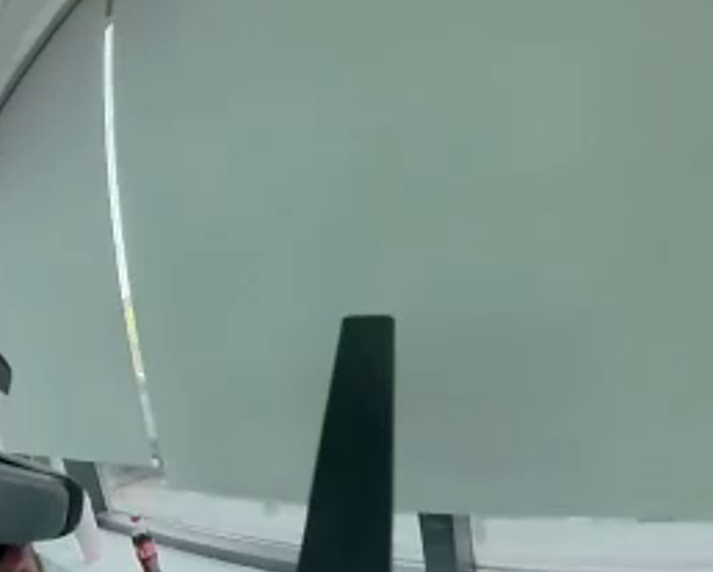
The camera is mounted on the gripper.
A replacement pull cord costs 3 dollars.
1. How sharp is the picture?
It is rather soft and blurry, with little fine detail.
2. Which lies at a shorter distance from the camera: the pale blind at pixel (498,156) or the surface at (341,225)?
pale blind at pixel (498,156)
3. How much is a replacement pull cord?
3 dollars
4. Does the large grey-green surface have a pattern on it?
No, it looks plain and smooth, with no clear pattern.
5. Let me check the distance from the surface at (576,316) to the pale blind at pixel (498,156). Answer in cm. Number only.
30.6
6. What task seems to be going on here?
Unclear; no object is being handled
